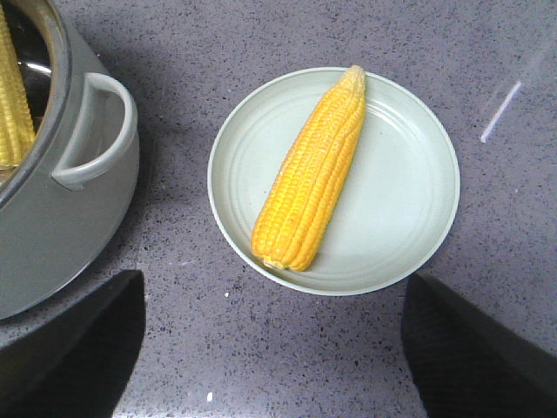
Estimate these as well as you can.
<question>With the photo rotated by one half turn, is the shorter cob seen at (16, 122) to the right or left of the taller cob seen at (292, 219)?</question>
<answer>right</answer>
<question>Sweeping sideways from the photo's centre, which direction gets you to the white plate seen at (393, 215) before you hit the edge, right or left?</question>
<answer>right</answer>
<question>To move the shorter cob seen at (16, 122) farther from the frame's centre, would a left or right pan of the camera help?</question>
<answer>right</answer>
